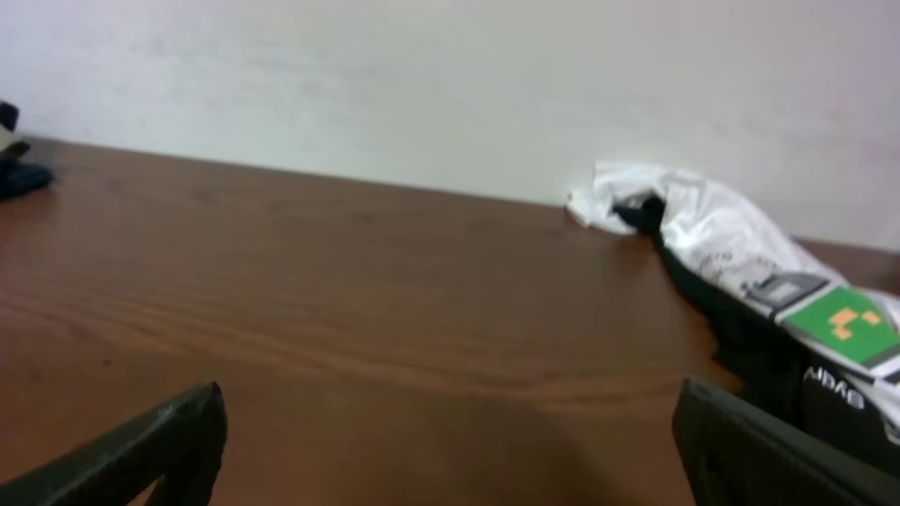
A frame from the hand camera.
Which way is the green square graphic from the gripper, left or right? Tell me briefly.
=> Aligning the TCP with the green square graphic requires a shift to the right.
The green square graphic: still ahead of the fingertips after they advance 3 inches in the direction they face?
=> Yes
